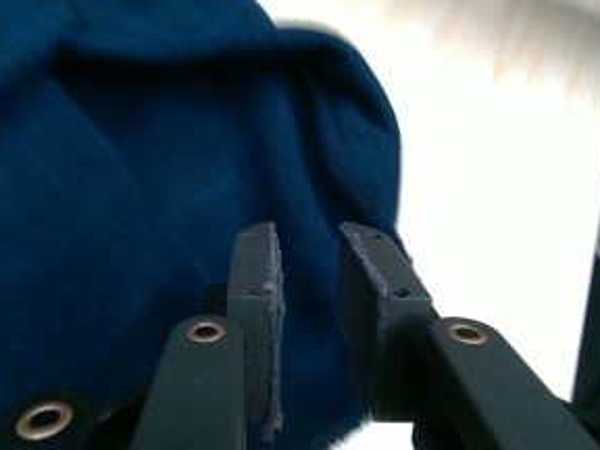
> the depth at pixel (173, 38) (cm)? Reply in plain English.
Around 16.7 centimeters.
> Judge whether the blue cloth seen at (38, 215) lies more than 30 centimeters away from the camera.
no
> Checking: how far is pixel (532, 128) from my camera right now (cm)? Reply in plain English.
Roughly 23.3 centimeters from the viewpoint.
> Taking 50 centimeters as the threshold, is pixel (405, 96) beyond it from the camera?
no
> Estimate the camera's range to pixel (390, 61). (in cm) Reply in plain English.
About 22.9 centimeters from the camera.
